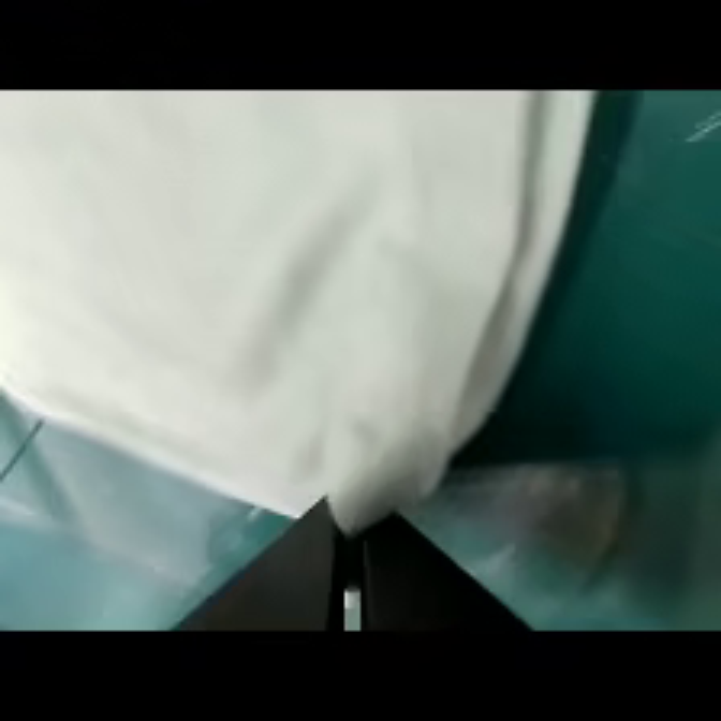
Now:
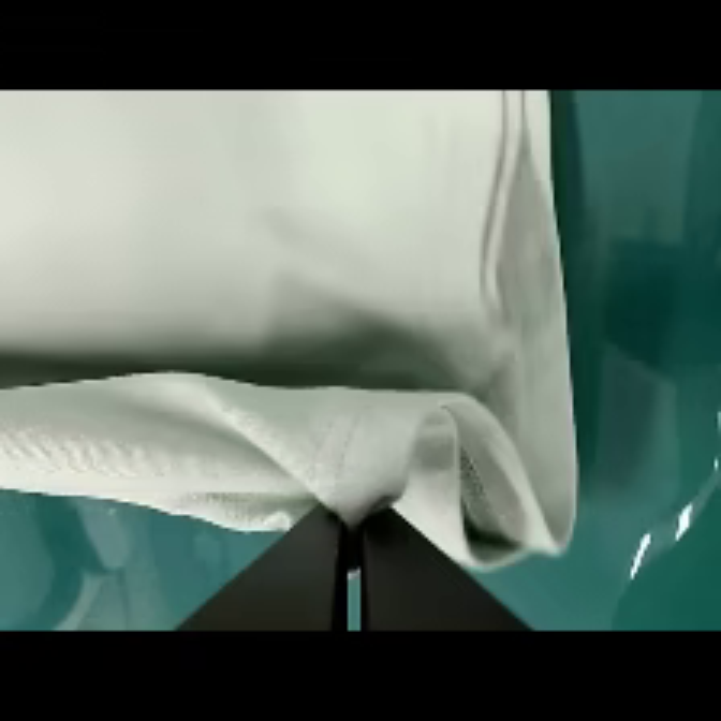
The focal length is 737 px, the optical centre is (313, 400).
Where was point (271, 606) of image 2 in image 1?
on the gripper
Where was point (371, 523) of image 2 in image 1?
on the gripper
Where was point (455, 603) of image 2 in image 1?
on the gripper
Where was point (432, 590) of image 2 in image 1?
on the gripper
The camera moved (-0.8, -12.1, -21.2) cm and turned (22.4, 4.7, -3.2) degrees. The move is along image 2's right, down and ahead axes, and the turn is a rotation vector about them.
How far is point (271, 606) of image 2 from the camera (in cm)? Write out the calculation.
Match in image 1: it moves with the camera, so can't triangulate
Depth: about 11.0 cm
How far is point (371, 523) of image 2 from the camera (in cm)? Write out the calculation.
Match in image 1: it moves with the camera, so can't triangulate
Depth: about 14.4 cm
